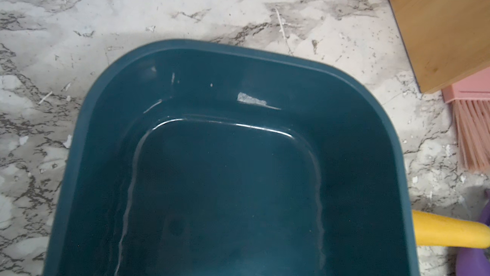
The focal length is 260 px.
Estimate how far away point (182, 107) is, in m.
0.176
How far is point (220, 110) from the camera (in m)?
0.180
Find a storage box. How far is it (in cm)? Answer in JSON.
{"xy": [208, 75], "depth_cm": 14.7}
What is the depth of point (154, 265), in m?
0.159
